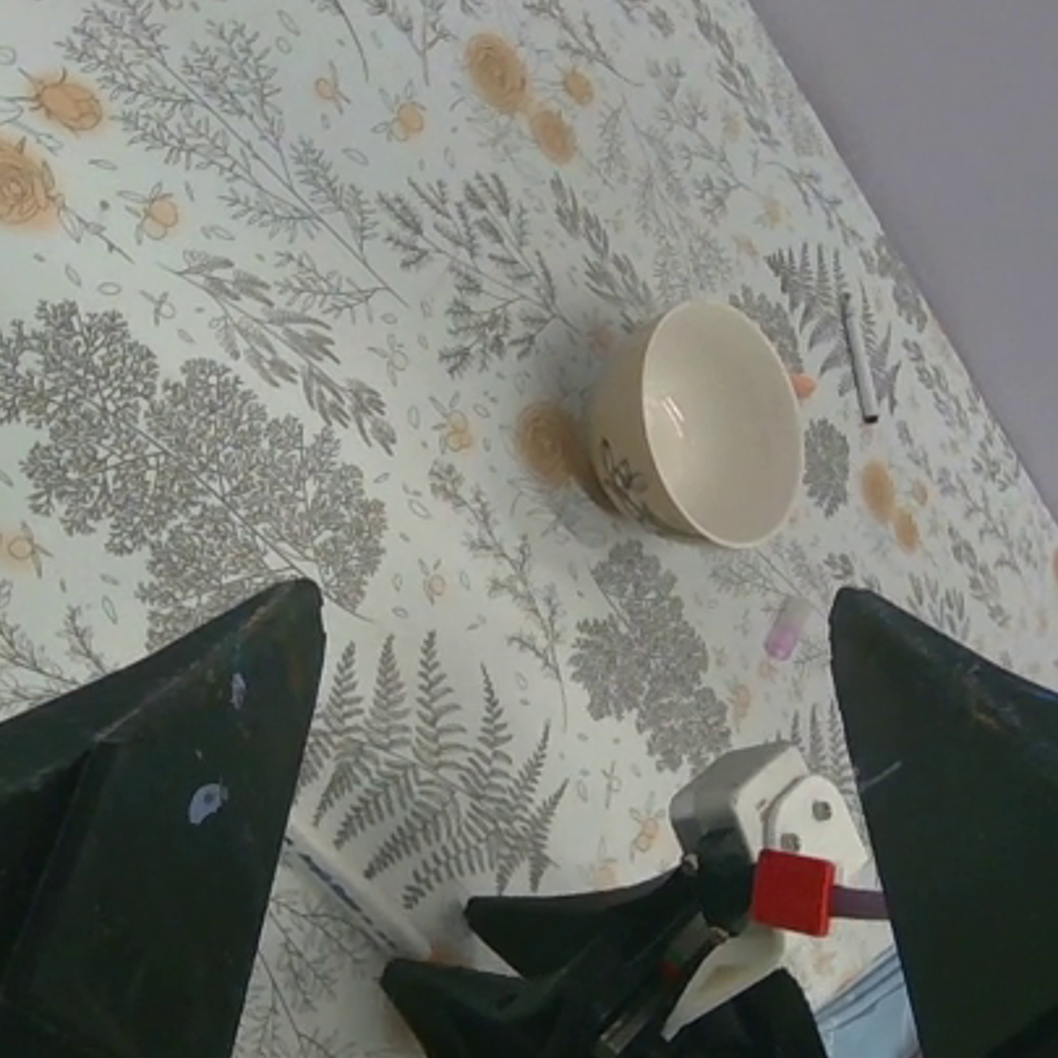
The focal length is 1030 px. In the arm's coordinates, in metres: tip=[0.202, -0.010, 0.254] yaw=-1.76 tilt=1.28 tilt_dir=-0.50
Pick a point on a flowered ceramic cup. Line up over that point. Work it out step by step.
Flowered ceramic cup: at (693, 429)
Spot straight below the gripper: (24, 689)
Offset right in the image ≈ 0.280 m
Offset up in the image ≈ 0.142 m
Image right, in the arm's axes = (cos(yaw), sin(yaw)) = (cos(-1.76), sin(-1.76)) = (-0.188, -0.982)
Image up, in the arm's axes = (-sin(yaw), cos(yaw)) = (0.982, -0.188)
Move = offset right × image right + offset up × image up = 0.280 × (-0.188, -0.982) + 0.142 × (0.982, -0.188) = (0.087, -0.302) m
Goal = tip + move = (0.202, -0.010) + (0.087, -0.302) = (0.289, -0.312) m
Length of the move = √(0.087² + (-0.302)²) = 0.314 m
Already lined up (within 0.02 m)? 0.314 ≥ 0.02, so no
